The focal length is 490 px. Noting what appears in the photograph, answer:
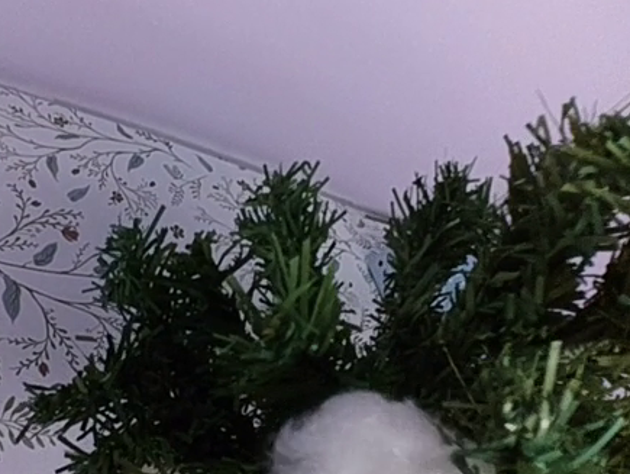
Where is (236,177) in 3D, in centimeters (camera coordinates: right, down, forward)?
(-9.7, -7.4, 60.8)

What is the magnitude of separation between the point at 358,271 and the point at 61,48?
46.2cm

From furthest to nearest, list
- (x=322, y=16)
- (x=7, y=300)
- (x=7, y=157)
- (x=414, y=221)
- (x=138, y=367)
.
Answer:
(x=322, y=16) > (x=7, y=157) > (x=7, y=300) > (x=414, y=221) > (x=138, y=367)

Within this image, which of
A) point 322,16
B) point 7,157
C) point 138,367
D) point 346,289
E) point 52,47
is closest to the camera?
point 138,367

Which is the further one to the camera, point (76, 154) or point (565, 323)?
point (76, 154)

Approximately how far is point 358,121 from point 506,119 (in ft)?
0.846

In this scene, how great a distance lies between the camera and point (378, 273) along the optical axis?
0.699m

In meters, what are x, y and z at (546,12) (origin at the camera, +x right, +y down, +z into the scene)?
(0.317, -0.306, 0.577)

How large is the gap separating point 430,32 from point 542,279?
1.729 ft

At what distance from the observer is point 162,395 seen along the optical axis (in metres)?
0.142

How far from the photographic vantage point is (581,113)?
76.8cm

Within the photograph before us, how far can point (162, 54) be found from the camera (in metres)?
0.501

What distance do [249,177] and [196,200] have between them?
0.112m

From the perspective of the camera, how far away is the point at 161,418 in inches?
5.37

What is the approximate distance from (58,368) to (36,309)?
51 millimetres

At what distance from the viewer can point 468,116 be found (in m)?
0.712

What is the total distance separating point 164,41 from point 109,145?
0.419 feet

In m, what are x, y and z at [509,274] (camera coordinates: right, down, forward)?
(0.059, 0.011, 0.142)

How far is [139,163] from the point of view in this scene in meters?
0.506

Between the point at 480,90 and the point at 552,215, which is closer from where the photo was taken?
the point at 552,215

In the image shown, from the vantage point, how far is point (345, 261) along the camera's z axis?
0.660 m

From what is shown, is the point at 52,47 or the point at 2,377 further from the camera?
the point at 52,47

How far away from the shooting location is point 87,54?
18.38 inches
